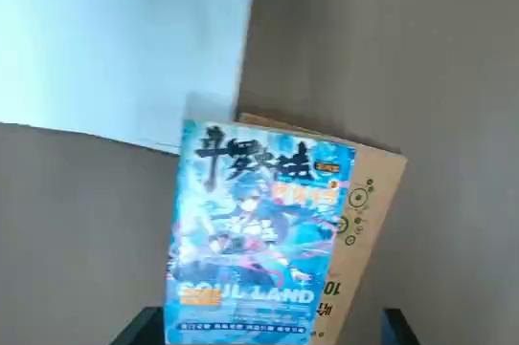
If the gripper were to line up with the book, would it shift left or right?
left
How far forward is the book, measured from the fingertips along where the gripper points?
17.2 cm
